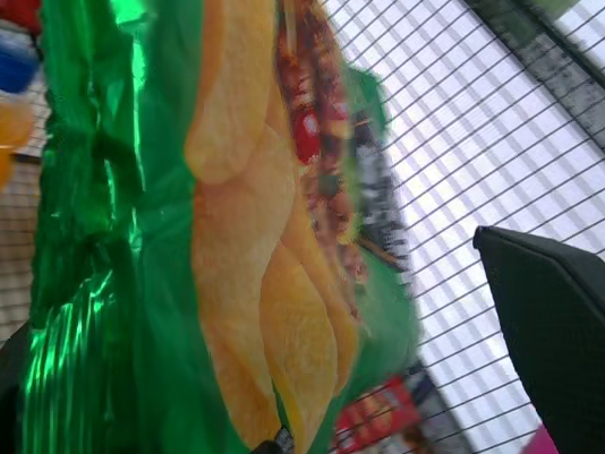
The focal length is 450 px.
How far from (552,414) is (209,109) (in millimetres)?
75

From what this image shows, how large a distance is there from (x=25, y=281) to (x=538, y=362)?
1.076 ft

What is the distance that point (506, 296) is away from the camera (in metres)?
0.091

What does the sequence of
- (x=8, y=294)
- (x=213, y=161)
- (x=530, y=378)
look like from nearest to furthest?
(x=213, y=161) < (x=530, y=378) < (x=8, y=294)

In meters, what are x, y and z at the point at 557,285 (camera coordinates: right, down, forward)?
(0.041, 0.009, 0.074)

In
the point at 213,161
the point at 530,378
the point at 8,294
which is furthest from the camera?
the point at 8,294

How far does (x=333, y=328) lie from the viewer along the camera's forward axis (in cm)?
9.0

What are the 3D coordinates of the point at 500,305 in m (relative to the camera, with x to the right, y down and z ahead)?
(0.040, 0.016, 0.094)

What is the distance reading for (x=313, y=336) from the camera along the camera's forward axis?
8.2 centimetres

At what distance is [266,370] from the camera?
67 millimetres

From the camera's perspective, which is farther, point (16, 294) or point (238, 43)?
point (16, 294)

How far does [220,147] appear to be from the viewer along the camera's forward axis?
64 millimetres

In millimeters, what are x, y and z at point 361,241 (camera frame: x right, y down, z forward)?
(17, 4, 129)

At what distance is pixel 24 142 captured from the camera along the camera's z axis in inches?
9.43

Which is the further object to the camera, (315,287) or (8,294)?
(8,294)

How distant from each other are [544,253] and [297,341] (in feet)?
0.148

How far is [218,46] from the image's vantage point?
62 mm

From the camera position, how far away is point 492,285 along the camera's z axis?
0.097 m

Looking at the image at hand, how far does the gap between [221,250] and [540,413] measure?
0.204ft

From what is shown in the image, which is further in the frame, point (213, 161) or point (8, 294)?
point (8, 294)

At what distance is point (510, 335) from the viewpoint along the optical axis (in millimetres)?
90

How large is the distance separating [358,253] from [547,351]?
0.177 feet
